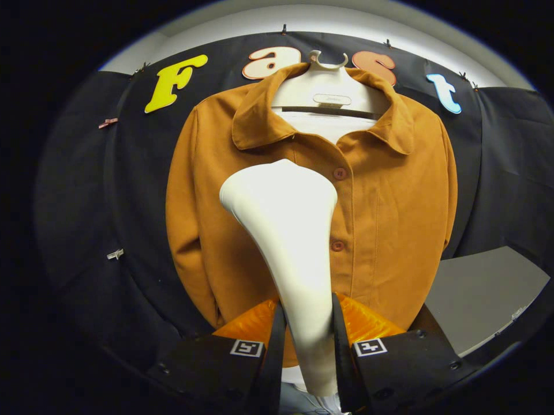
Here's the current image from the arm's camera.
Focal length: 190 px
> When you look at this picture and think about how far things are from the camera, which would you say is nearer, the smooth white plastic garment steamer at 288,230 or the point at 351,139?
It looks like the smooth white plastic garment steamer at 288,230 is nearer.
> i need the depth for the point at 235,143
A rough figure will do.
Roughly 20 centimetres.
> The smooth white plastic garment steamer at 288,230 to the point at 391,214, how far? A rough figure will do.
It comes to 17 centimetres.
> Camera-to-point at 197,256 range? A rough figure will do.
It's roughly 24 centimetres from the lens.
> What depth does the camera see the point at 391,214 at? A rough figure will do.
Its depth is about 21 centimetres.
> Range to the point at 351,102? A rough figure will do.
Approximately 19 centimetres.
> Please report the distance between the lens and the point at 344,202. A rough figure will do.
It's roughly 21 centimetres from the lens.
